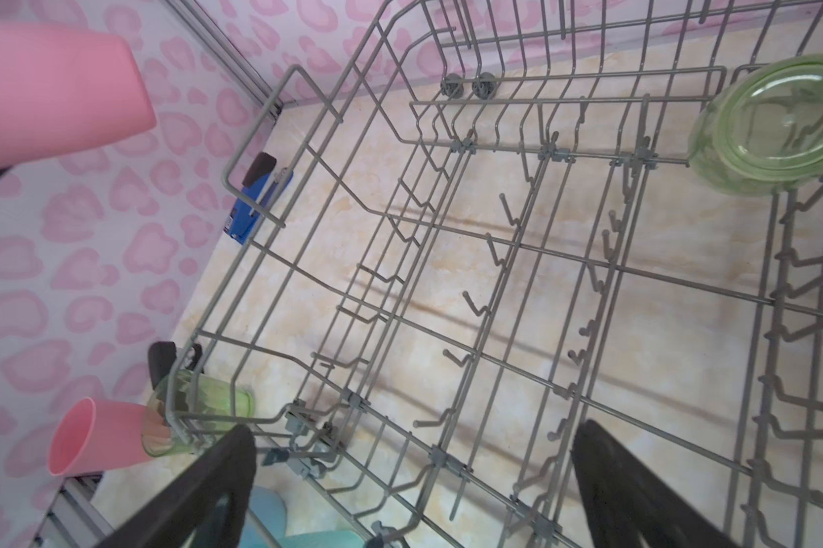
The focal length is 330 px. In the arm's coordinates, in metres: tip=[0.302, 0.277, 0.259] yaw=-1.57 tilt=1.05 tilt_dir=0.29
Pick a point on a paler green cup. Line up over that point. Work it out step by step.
Paler green cup: pixel (786, 121)
Spot straight below the gripper: (530, 448)
Error right in the image ≈ 0.190 m
Error up in the image ≈ 0.155 m
Image right, in the arm's axes = (cos(yaw), sin(yaw)) = (cos(-1.57), sin(-1.57)) = (0.001, -1.000)
Image up, in the arm's axes = (-sin(yaw), cos(yaw)) = (1.000, 0.001)
Move = error right · image right + error up · image up = 0.190 · (0.001, -1.000) + 0.155 · (1.000, 0.001) = (0.155, -0.190) m
New position = tip + move = (0.302, 0.277) + (0.155, -0.190) = (0.457, 0.087) m
Distance to move = √(0.155² + (-0.190)²) = 0.245 m
Lined up before the move (within 0.02 m)? 0.245 ≥ 0.02, so no
